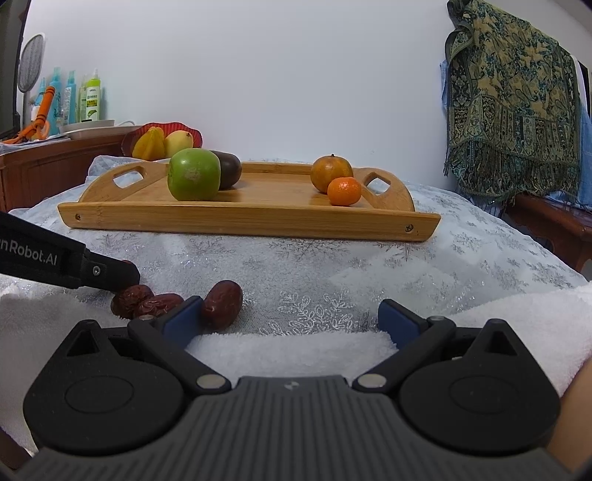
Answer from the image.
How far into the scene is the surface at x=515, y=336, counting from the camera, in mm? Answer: 63
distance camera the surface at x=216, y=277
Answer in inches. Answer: 7.0
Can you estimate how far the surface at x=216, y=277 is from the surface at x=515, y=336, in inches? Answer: 6.6
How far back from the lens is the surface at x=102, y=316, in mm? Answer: 125
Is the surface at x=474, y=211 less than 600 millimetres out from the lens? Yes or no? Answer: yes
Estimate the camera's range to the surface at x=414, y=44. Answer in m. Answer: 0.604
